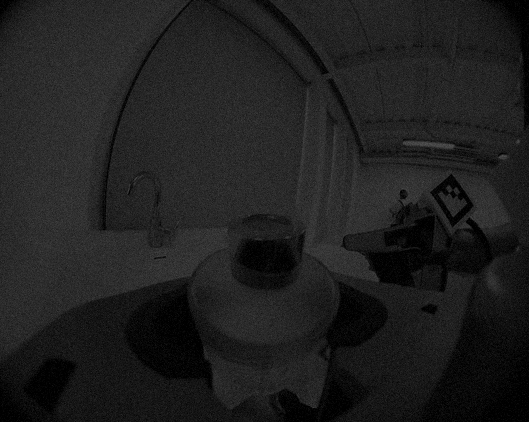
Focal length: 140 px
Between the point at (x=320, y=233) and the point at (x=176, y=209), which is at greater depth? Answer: the point at (x=320, y=233)
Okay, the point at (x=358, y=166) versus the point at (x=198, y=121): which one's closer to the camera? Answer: the point at (x=198, y=121)
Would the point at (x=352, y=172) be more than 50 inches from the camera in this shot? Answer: yes
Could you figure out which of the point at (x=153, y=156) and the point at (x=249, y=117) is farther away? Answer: the point at (x=249, y=117)
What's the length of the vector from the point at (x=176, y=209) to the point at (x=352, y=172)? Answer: approx. 132.8 inches
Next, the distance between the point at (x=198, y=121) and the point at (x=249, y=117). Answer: approx. 15.8 inches
